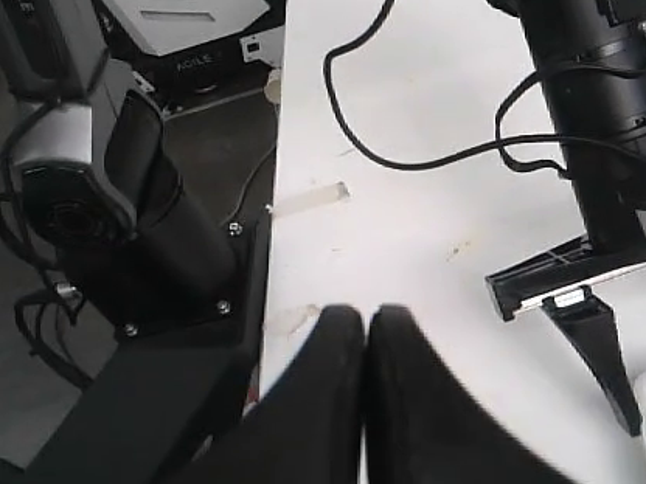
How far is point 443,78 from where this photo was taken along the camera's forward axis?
0.630 metres

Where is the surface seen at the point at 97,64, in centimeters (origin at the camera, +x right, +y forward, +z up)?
(-11.9, 40.5, 9.4)

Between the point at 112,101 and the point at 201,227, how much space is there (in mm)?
102

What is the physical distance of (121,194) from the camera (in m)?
0.417

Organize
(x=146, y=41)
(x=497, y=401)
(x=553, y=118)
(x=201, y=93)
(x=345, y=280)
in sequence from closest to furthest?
(x=553, y=118), (x=497, y=401), (x=345, y=280), (x=146, y=41), (x=201, y=93)

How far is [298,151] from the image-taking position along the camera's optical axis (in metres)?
0.637

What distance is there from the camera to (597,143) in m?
0.339

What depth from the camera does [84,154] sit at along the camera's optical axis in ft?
1.288

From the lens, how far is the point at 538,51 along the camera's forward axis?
356 millimetres

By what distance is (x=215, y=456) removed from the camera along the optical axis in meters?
0.075

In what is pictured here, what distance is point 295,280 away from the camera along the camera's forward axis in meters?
0.546

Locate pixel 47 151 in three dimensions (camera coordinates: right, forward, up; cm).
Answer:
(-13.8, 39.0, 4.6)

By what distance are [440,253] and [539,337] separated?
3.70 inches

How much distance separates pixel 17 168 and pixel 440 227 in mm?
272

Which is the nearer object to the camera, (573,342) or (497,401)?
(573,342)

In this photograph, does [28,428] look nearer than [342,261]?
No

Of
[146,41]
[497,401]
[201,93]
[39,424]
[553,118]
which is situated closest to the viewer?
[553,118]

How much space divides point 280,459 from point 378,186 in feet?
1.664

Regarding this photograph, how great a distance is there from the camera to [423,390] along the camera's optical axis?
0.090 meters

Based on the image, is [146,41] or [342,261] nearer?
[342,261]

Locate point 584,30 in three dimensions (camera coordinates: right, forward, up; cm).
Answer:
(11.6, 33.2, 9.4)

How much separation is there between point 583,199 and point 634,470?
0.138 m

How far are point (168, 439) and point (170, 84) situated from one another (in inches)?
66.52
